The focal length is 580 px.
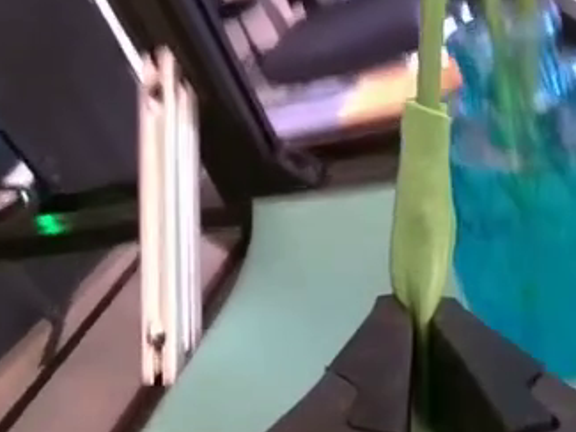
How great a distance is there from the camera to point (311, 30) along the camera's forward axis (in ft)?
5.714

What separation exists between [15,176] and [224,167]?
217 mm

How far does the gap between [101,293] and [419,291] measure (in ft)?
0.930

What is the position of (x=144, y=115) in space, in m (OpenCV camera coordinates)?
(-0.065, -0.046, 0.280)

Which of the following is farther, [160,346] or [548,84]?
[160,346]

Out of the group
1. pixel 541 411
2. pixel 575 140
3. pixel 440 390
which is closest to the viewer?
pixel 541 411

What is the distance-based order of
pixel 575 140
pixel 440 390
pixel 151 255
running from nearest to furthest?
pixel 440 390
pixel 575 140
pixel 151 255

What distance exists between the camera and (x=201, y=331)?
10.55 inches

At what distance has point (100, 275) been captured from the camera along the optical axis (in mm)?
368

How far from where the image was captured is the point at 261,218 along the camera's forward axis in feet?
0.992

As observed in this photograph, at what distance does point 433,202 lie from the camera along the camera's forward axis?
3.81 inches

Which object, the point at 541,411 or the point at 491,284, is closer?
the point at 541,411

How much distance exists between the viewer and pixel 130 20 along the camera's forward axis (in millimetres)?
273

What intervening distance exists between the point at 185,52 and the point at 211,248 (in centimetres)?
10.1

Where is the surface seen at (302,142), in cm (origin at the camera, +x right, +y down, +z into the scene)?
(0.9, -4.1, 32.3)

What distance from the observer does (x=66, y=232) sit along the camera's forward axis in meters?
0.413

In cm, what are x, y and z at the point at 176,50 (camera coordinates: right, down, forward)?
(-4.9, -7.6, 27.4)

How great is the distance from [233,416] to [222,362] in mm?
31

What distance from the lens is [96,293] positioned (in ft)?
1.155

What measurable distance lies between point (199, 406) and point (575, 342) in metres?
0.141

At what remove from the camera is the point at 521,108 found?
5.46 inches

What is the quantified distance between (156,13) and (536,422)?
0.820 ft

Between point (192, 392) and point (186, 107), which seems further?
point (186, 107)
